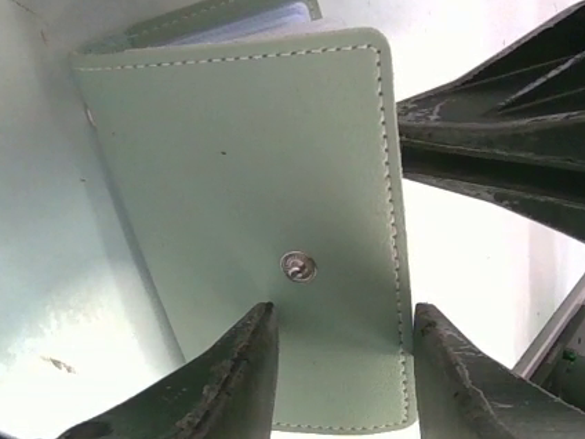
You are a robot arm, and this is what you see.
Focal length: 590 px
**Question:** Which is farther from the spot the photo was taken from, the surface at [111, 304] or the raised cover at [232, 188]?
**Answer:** Ranking the surface at [111, 304] and the raised cover at [232, 188] by depth, the farther comes out as the surface at [111, 304].

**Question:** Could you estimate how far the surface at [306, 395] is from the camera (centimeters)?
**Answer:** From the viewpoint of this photo, the surface at [306, 395] is 15.7 centimeters away.

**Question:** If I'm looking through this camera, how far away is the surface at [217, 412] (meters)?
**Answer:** The surface at [217, 412] lies at roughly 0.082 meters from the camera.

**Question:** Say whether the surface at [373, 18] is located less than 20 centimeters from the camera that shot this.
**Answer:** No

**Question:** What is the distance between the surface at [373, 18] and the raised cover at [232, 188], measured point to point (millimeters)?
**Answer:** The Euclidean distance from the surface at [373, 18] to the raised cover at [232, 188] measures 141 millimeters.

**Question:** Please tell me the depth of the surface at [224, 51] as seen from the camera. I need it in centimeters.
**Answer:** Seen from the camera, the surface at [224, 51] lies at a depth of 12.4 centimeters.

